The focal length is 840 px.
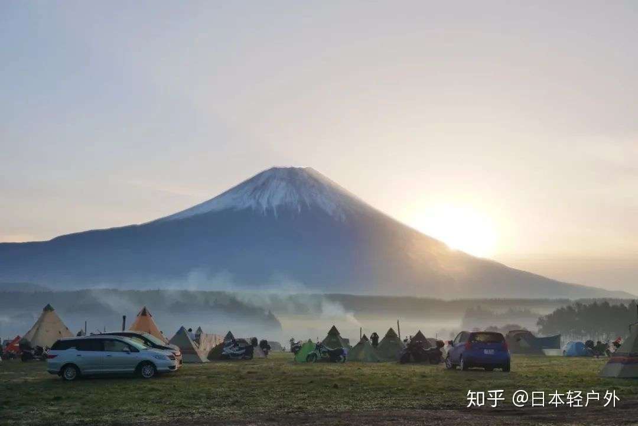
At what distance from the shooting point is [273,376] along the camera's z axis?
32.6 metres

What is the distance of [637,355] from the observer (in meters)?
29.0

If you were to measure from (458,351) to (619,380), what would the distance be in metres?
8.52

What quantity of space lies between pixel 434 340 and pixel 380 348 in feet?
39.9

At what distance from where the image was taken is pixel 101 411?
68.3 ft

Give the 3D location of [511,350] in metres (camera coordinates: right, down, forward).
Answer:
(16.86, 12.02, 73.62)

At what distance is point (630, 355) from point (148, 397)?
16551mm

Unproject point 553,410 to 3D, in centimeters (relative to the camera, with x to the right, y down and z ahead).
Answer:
(558, 471, 1997)

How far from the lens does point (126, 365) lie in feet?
103

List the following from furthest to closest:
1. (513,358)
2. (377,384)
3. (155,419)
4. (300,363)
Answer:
1. (513,358)
2. (300,363)
3. (377,384)
4. (155,419)

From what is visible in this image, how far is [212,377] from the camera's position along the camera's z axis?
31.6 meters

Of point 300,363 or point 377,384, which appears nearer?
point 377,384

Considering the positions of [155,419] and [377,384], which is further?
[377,384]

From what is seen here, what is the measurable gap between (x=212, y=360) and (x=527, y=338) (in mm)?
34045

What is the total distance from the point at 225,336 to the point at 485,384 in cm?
3604

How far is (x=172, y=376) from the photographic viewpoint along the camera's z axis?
32125 mm

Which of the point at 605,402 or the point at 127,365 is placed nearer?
the point at 605,402

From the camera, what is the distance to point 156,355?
104ft

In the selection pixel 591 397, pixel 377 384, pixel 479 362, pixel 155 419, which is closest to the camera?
pixel 155 419

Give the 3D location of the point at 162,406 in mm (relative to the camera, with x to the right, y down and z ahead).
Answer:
(-4015, 4979, 21578)

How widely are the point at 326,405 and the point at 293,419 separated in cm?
277

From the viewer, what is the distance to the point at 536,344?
74.4 meters

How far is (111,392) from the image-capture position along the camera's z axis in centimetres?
2578
